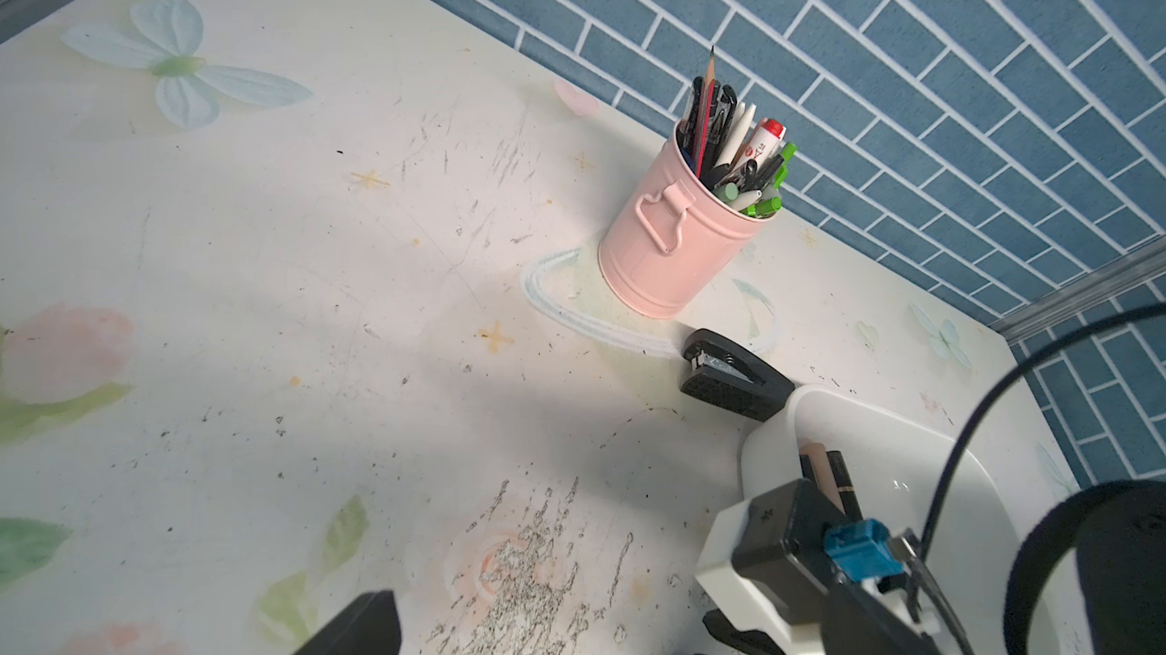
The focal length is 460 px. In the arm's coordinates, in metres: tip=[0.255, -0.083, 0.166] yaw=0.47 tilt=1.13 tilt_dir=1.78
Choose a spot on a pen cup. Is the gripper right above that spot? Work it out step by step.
Pen cup: pixel (675, 236)
Where the gripper would land: (441, 638)
Gap right in the image ≈ 0.098 m
Gap up in the image ≈ 0.221 m
Image right, in the arm's axes = (cos(yaw), sin(yaw)) = (cos(0.47), sin(0.47)) = (0.892, 0.453)
Image up, in the arm's axes = (-sin(yaw), cos(yaw)) = (-0.453, 0.892)
Move = gap right × image right + gap up × image up = 0.098 × (0.892, 0.453) + 0.221 × (-0.453, 0.892) = (-0.013, 0.242) m
Target = tip + move = (0.255, -0.083) + (-0.013, 0.242) = (0.242, 0.159) m
Distance to move = √((-0.013)² + 0.242²) = 0.242 m
Lined up (within 0.02 m)? 0.242 ≥ 0.02, so no
